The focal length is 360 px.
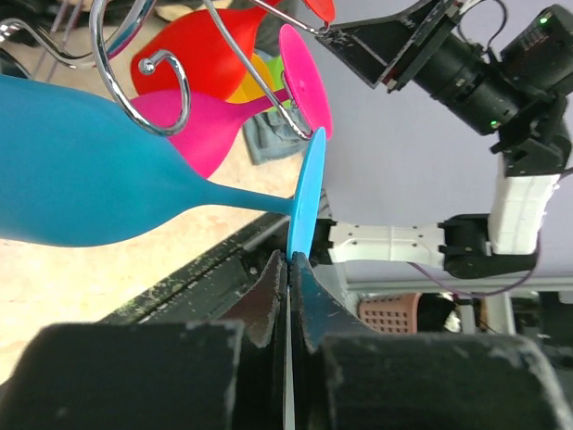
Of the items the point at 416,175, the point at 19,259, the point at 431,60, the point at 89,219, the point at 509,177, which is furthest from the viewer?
the point at 416,175

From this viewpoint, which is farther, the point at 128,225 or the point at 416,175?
the point at 416,175

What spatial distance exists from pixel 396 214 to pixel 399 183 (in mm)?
85

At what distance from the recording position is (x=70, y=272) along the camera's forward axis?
0.423 metres

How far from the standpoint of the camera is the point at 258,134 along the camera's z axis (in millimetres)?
745

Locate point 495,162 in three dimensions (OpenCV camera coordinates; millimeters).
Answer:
(458, -115, 784)

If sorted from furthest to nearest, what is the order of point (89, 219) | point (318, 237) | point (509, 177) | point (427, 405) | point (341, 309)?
point (318, 237), point (509, 177), point (89, 219), point (341, 309), point (427, 405)

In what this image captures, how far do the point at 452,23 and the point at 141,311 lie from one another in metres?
0.495

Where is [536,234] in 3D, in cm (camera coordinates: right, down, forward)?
(34.9, 2.8, 49.8)

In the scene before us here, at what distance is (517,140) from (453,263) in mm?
254

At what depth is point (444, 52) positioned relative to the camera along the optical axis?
1.129 ft

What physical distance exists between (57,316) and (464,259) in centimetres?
56.1

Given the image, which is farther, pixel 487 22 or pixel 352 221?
pixel 352 221

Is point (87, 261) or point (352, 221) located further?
point (352, 221)

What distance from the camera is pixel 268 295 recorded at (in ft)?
0.322

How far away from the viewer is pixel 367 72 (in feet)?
1.164

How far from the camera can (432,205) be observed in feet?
2.906

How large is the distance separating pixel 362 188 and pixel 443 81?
0.600 meters

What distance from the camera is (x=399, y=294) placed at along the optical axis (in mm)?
1037

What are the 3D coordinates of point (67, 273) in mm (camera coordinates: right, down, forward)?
(-255, 68, 419)

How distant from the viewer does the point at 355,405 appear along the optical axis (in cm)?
3.0

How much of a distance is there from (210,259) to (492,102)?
0.465 meters

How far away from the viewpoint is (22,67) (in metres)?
0.391
